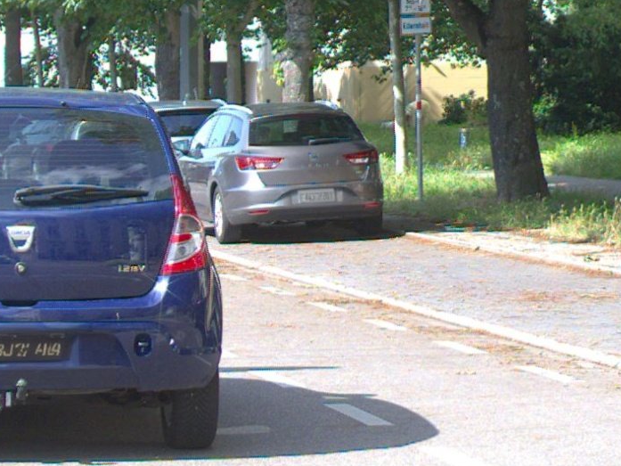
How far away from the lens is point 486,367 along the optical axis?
17.0m

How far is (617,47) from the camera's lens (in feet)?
237

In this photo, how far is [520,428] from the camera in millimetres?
13744

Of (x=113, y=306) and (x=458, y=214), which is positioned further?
(x=458, y=214)

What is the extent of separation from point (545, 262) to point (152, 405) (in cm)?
1465

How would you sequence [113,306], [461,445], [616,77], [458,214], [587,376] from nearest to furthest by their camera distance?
[113,306] → [461,445] → [587,376] → [458,214] → [616,77]

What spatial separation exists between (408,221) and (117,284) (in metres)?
22.2

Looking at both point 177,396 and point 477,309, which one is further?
point 477,309

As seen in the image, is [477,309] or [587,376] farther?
[477,309]

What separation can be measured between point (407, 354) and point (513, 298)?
4577mm

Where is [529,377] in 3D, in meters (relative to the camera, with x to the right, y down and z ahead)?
(1.17, 0.77, 16.35)

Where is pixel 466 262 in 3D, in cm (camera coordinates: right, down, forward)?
(137, 26, 2694)

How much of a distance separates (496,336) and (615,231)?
9502 mm

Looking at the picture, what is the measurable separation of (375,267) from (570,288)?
4.18 meters

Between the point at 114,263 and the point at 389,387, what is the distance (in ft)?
14.1

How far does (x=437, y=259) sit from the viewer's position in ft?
90.2

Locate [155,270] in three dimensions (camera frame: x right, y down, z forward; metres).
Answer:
(-0.59, 0.14, 11.75)

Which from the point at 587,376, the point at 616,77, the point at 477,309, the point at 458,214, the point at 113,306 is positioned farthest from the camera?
the point at 616,77

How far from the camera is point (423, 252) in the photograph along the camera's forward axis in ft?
93.8

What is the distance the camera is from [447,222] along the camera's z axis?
33.5 meters

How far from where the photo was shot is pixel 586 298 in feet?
73.3

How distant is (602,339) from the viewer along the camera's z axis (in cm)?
1878

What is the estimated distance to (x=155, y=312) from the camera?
11.7m
